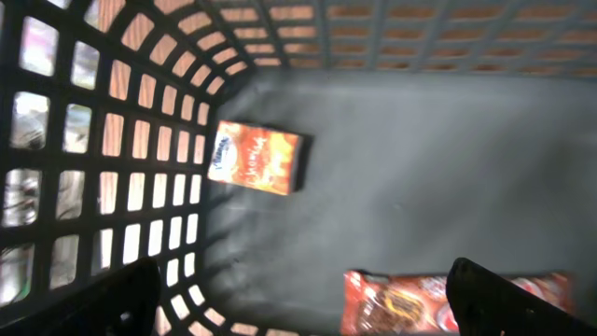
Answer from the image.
A robot computes the horizontal offset from the orange-red packet near (256,150) to the red snack packet near (395,303) in image pixels, with x increasing rightward. Is that offset negative or positive?
Answer: Positive.
If the red snack packet near (395,303) drifted to the right in the image, would it gain clearance from the orange-red packet near (256,150)?
Answer: Yes.
